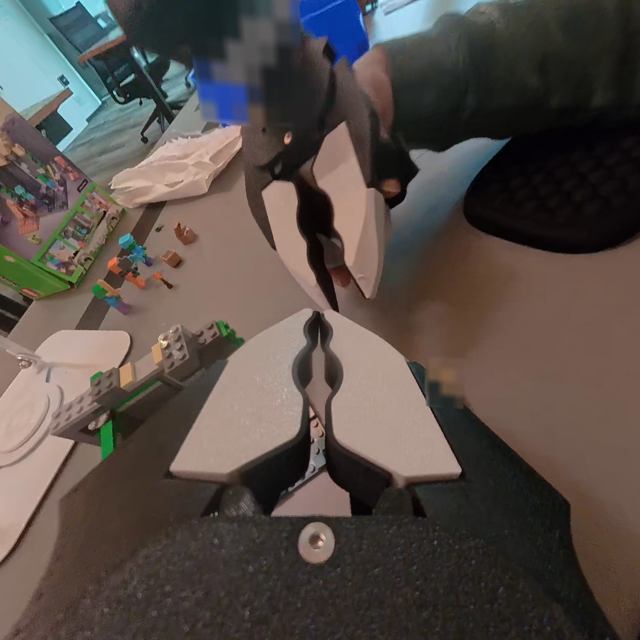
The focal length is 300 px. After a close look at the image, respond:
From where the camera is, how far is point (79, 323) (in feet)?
1.304

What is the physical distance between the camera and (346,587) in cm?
4.2

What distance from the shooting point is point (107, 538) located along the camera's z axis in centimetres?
5.1

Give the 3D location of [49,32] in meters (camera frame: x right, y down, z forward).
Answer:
(-3.774, -4.002, 4.466)

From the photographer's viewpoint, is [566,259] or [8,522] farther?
[8,522]

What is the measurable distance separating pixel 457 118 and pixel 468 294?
133 millimetres

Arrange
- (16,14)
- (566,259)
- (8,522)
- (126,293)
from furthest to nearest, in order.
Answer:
(16,14), (126,293), (8,522), (566,259)

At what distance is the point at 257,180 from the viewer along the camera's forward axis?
206mm

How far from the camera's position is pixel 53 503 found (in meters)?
0.250

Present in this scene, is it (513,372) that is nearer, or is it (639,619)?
(639,619)

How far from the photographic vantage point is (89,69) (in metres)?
4.815

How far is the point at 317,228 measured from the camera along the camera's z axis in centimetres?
21.2

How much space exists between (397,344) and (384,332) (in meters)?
0.016

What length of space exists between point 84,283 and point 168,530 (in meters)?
0.526

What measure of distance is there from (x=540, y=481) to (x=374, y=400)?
0.135 m

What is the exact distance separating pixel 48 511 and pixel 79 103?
21.729 feet

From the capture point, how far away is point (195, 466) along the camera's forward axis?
0.206 feet

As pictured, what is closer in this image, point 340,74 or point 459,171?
point 340,74

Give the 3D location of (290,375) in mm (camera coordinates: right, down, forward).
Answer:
(-9, 17, 89)

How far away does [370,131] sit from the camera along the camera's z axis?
6.18 inches

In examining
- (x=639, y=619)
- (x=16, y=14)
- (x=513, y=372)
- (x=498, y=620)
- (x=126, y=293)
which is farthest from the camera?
(x=16, y=14)

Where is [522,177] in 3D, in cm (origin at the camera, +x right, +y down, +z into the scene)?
(16.7, -11.6, 25.3)
